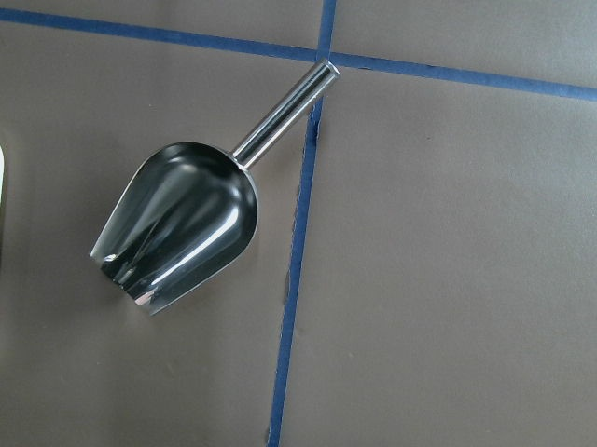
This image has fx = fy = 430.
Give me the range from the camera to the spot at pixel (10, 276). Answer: 355 millimeters
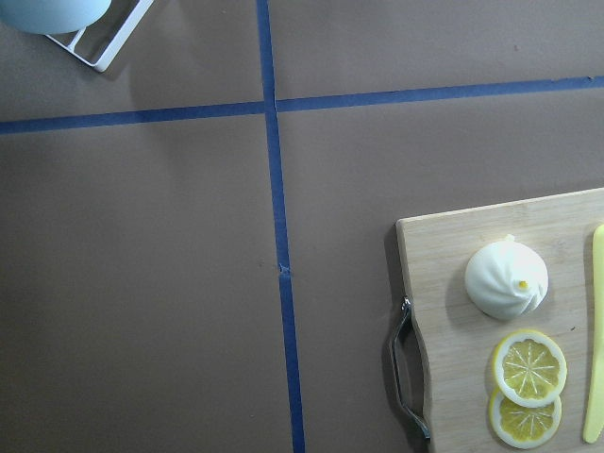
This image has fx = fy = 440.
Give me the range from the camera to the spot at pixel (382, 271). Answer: 361 millimeters
